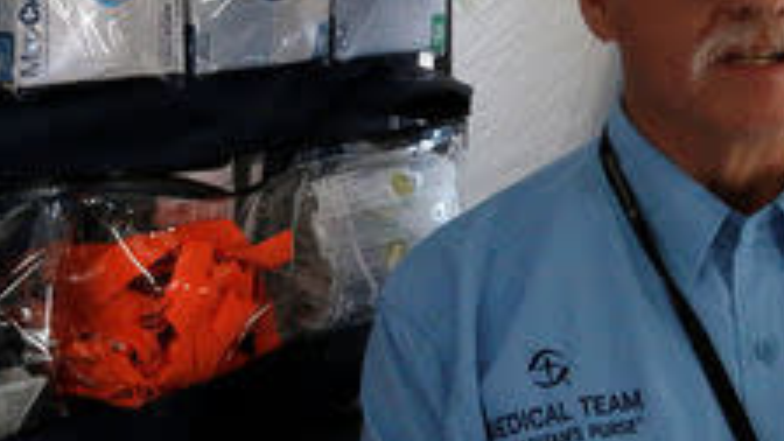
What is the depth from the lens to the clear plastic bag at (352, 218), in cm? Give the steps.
Edges: (239, 216), (465, 147)
Real size parallel to the image plane: about 23.5 cm
Size in the image = sqrt((465 - 239)^2 + (216 - 147)^2) = 236 px
Focal length: about 1040 px
Distance from the camera = focal length * real size / size in the image = 1040 * 23.5 / 236 = 103.6 cm
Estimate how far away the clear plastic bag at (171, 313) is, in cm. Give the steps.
Edges: (54, 260), (292, 260)
Real size parallel to the image plane: about 19.4 cm
Size in the image = 292 - 54 = 238 px
Distance from the camera = focal length * real size / size in the image = 1040 * 19.4 / 238 = 84.8 cm
